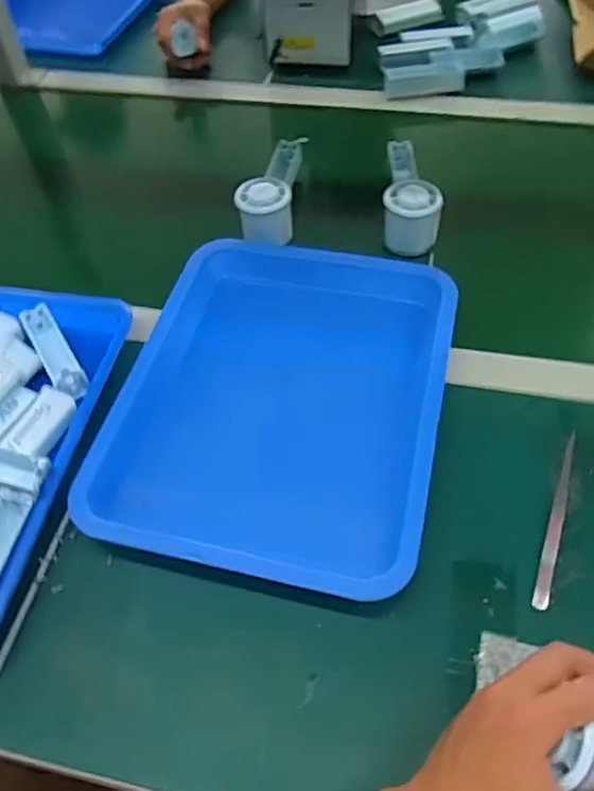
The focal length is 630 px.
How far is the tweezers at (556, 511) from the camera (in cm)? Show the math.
Edges: (572, 432), (538, 612)
True span across the view ≈ 13.7 cm
Span in pixels = √((572 − 538)² + (612 − 432)²) = 183 px
Distance = focal length × true span / span in pixels = 630 × 13.7 / 183 = 47.2 cm
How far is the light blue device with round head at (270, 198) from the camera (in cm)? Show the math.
Edges: (280, 139), (263, 243)
True span across the view ≈ 11.5 cm
Span in pixels = √((280 − 263)² + (243 − 139)²) = 105 px
Distance = focal length × true span / span in pixels = 630 × 11.5 / 105 = 69.0 cm
